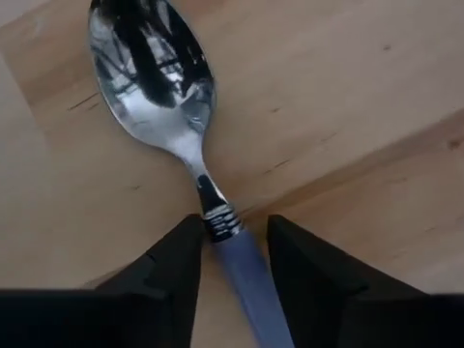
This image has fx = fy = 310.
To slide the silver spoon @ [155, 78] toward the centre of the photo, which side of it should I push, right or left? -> left
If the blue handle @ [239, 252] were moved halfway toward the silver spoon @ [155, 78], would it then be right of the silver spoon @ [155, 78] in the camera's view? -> yes
